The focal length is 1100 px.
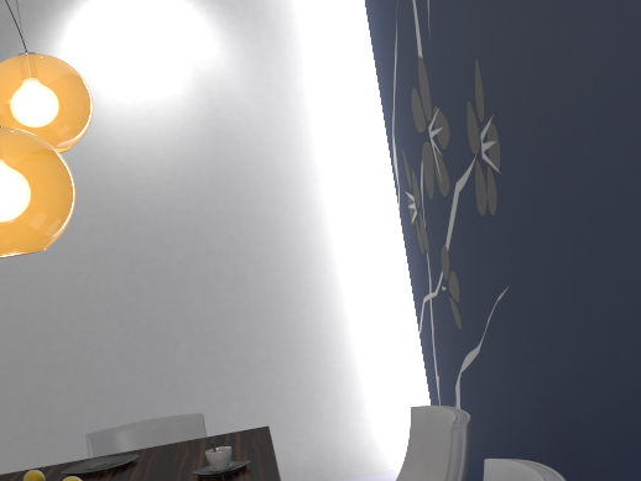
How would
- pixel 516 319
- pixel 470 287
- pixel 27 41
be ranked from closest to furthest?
pixel 516 319 < pixel 470 287 < pixel 27 41

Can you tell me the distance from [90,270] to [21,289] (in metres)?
0.41

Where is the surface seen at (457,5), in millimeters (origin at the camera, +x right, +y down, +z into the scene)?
(516, -886, 4160)

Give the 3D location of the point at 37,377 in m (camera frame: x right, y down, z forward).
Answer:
(-1.66, 0.81, 6.45)

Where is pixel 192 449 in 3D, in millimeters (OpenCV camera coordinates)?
(-456, 745, 3895)

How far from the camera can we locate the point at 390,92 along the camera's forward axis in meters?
5.96

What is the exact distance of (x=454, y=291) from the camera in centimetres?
509

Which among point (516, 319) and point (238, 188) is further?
point (238, 188)

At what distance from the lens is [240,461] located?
3425 millimetres

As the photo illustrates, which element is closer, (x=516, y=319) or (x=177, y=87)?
(x=516, y=319)

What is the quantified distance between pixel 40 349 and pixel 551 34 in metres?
4.24

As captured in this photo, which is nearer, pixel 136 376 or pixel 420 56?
pixel 420 56

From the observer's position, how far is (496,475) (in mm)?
2813

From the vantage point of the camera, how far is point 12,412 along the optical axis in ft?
21.1

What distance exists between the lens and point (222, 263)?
655 cm

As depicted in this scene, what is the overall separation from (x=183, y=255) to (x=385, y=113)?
4.80 ft

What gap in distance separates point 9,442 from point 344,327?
2.08 meters

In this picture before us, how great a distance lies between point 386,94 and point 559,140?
2.96 meters

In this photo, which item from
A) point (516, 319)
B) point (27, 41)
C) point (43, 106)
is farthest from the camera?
point (27, 41)

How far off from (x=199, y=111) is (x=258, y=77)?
40 cm

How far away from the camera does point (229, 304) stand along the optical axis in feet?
21.5

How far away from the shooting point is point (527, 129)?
3.50 m

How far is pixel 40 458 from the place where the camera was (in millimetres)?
6448
